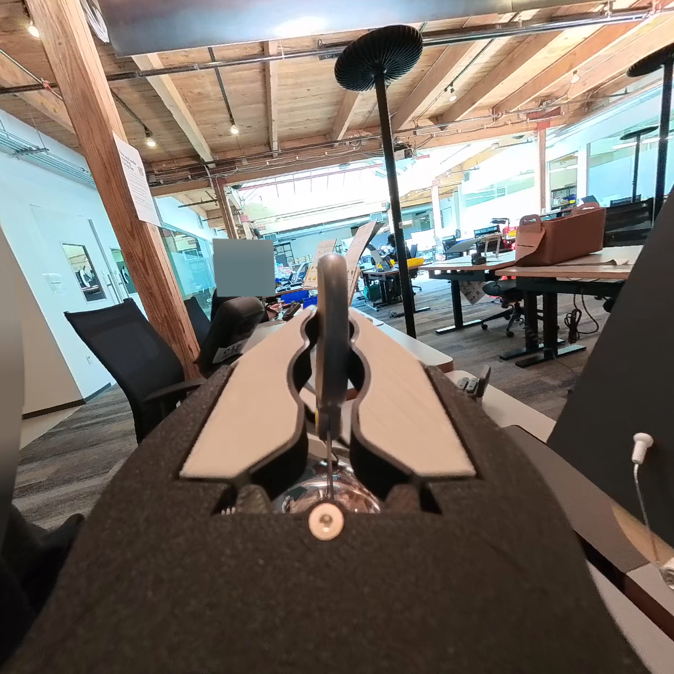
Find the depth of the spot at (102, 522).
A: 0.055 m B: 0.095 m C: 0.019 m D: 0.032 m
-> A
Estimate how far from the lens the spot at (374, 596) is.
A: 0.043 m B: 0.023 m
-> A
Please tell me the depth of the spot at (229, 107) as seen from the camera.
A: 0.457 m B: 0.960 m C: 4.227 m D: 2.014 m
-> C
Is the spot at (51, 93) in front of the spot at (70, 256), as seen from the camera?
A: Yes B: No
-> A
